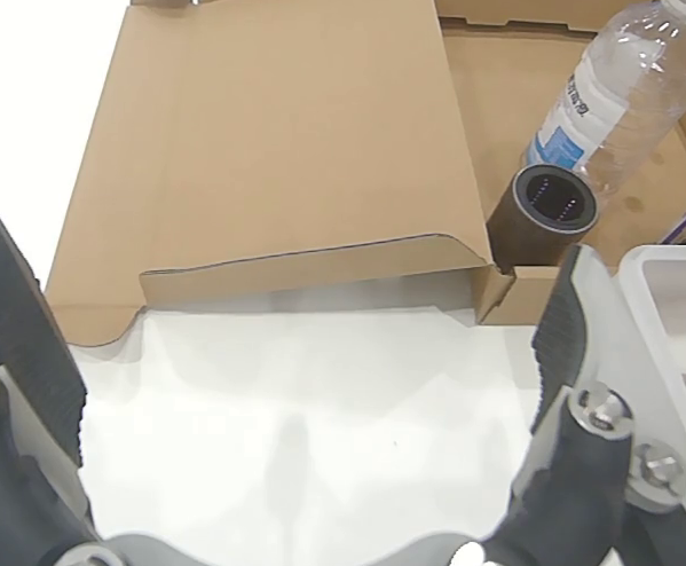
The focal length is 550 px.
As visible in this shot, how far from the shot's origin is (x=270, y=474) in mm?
305

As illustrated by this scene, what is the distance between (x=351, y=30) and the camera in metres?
0.410

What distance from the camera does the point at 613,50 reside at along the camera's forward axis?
298 mm

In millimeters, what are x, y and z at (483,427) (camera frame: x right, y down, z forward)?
(79, 81, 331)

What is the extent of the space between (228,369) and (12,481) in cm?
25.8

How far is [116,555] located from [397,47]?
1.287 feet

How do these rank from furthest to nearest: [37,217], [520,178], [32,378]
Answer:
1. [37,217]
2. [520,178]
3. [32,378]

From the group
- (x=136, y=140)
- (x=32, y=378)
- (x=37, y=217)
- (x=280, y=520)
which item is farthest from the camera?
(x=136, y=140)

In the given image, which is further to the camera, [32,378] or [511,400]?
[511,400]

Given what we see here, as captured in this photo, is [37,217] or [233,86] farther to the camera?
[233,86]

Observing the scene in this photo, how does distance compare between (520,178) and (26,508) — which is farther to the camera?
(520,178)

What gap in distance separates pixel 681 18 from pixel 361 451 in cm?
28.1

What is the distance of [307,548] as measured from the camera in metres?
0.292

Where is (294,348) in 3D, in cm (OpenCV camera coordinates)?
(-2.9, 4.0, 33.9)

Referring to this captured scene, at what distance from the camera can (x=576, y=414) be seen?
8.6 cm

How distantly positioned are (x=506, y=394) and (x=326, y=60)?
0.261m

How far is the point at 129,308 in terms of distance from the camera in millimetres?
324

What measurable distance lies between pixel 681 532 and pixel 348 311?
0.900 feet

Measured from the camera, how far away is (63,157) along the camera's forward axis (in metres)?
0.386

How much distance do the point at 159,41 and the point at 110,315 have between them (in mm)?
261

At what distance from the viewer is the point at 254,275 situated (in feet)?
0.968

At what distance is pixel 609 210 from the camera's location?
0.413 metres

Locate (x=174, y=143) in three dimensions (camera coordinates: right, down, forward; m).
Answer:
(-0.123, -0.101, 0.384)
